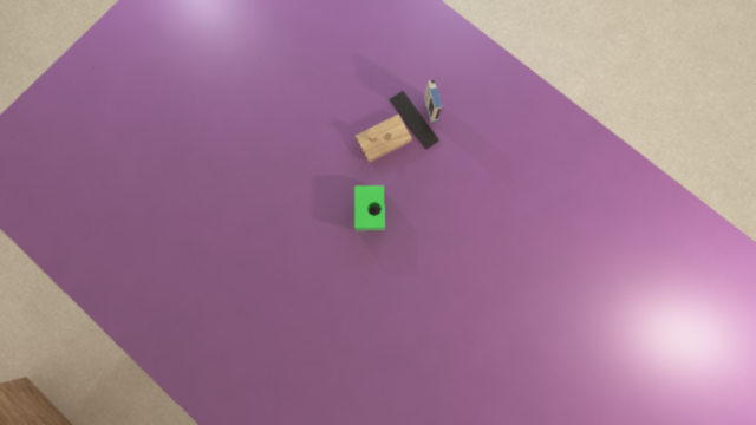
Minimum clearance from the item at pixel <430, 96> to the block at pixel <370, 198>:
0.15 m
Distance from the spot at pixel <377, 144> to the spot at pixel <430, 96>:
0.13 m
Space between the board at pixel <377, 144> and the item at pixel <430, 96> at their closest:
0.05 m
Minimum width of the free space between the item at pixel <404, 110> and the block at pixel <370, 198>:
0.11 m
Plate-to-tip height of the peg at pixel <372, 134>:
0.02 m
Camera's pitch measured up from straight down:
9°
